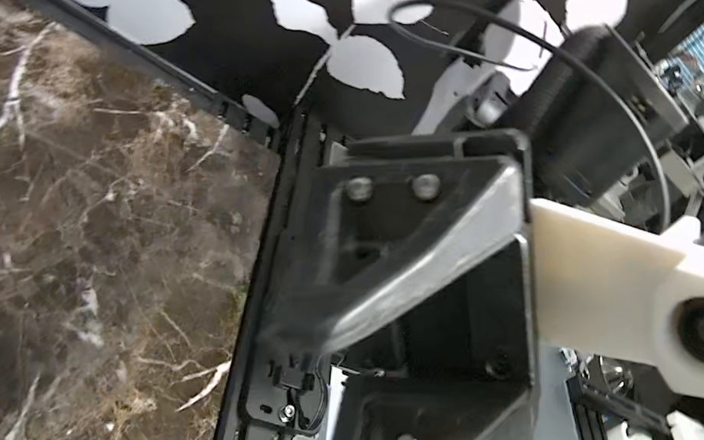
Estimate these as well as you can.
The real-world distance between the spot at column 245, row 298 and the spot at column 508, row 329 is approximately 39.4 cm.
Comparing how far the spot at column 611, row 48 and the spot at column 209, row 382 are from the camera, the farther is the spot at column 209, row 382.
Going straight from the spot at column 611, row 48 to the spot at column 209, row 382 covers 38.5 cm.
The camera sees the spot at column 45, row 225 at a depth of 45.4 cm.
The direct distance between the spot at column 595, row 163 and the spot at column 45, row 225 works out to 41.3 cm.
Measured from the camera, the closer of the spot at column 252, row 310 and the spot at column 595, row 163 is the spot at column 595, row 163.
